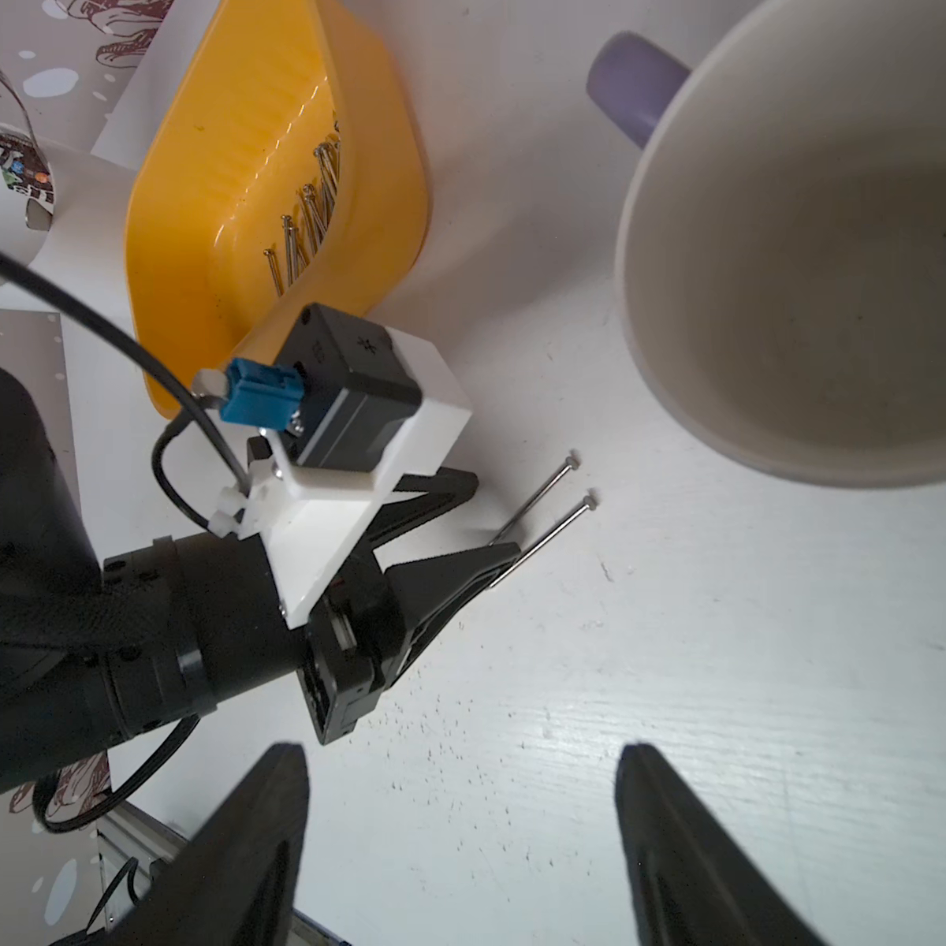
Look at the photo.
planar TCP move to the cream mug at [889, 246]: right by 0.126 m; up by 0.072 m
the cream mug at [889, 246] offset from fingertips along pointing direction: 0.106 m
